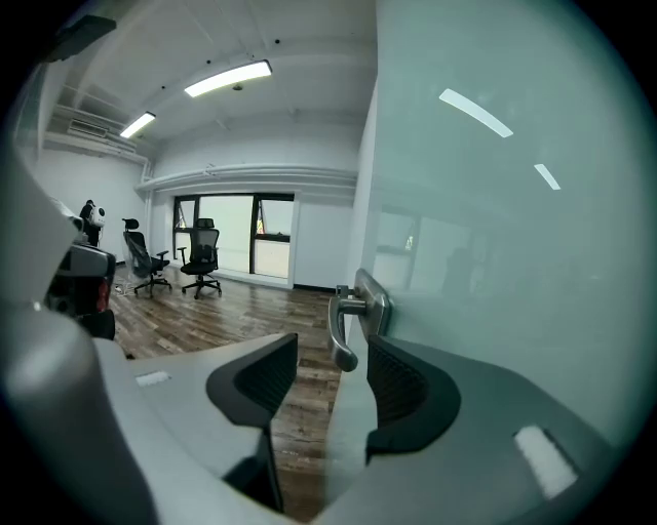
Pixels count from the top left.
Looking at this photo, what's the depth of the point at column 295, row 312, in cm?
200.1
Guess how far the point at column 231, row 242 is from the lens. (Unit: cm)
292.0
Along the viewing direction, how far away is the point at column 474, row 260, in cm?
7.4
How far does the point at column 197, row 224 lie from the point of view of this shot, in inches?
82.0
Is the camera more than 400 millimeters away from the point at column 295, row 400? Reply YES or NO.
YES
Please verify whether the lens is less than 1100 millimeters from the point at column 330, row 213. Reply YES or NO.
NO
